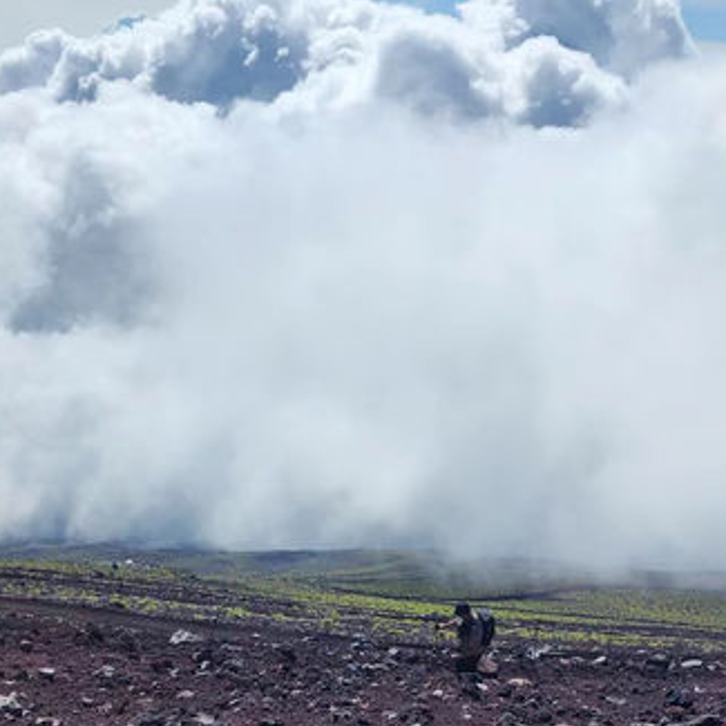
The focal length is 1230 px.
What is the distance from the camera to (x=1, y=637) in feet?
91.4

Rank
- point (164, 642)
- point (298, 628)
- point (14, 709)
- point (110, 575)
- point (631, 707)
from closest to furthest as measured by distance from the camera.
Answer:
1. point (14, 709)
2. point (631, 707)
3. point (164, 642)
4. point (298, 628)
5. point (110, 575)

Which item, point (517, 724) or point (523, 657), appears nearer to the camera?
point (517, 724)

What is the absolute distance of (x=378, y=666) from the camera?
95.2 ft

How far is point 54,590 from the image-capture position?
49554mm

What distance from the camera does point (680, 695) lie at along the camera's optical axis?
84.1 feet

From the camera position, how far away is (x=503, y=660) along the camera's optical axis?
31.2 meters

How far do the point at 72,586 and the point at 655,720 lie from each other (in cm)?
3551

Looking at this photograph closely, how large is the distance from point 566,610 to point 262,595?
2224cm

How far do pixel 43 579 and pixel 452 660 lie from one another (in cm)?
3036

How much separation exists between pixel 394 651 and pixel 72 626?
8.14 metres

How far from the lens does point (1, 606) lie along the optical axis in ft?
124

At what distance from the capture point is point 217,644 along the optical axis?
30.0 meters

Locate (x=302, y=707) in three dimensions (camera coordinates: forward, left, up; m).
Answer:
(23.57, 1.13, -6.56)

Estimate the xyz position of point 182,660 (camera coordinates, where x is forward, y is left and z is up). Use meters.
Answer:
(27.46, 3.96, -6.57)

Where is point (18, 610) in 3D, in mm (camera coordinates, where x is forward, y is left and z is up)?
(37357, 10201, -7405)

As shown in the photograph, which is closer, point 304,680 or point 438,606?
point 304,680

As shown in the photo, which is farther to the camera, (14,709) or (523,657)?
(523,657)

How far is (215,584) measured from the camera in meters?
68.6

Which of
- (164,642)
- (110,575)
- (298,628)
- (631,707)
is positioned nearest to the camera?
(631,707)

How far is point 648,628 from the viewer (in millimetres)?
62392

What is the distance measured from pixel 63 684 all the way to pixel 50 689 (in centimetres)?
47

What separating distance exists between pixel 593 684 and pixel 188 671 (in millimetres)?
9161
